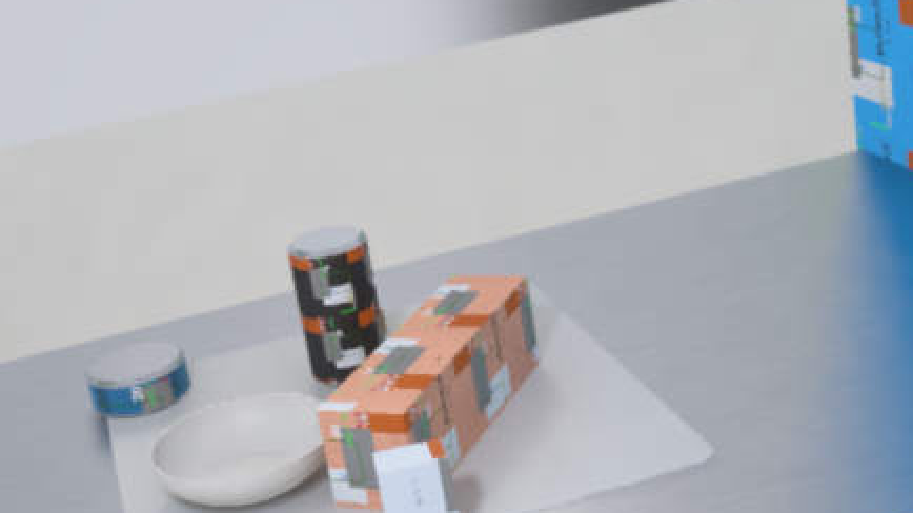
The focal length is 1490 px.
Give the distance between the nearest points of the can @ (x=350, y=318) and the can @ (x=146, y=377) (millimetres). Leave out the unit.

107

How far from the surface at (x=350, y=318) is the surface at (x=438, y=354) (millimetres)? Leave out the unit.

155

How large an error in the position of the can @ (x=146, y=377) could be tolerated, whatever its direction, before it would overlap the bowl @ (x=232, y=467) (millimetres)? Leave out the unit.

109

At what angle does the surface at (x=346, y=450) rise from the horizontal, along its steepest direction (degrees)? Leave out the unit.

90

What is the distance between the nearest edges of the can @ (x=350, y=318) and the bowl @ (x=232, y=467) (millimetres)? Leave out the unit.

86

